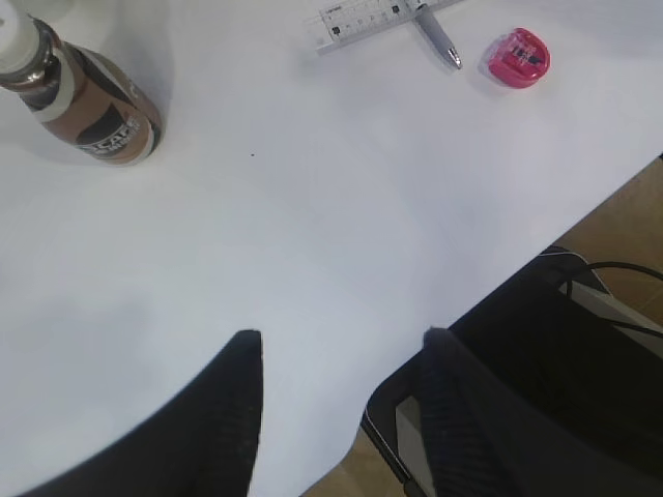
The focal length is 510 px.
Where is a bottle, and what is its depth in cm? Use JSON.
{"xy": [75, 90], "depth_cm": 27.4}
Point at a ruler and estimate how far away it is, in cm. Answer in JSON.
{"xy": [348, 21], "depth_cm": 40.0}
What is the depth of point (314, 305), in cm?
38.1
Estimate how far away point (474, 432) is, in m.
0.082
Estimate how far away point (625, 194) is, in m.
1.143
